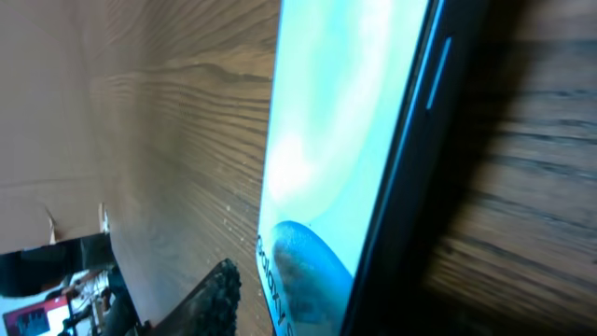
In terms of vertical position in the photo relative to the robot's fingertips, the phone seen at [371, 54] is further up.
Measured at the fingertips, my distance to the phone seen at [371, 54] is 68 millimeters.
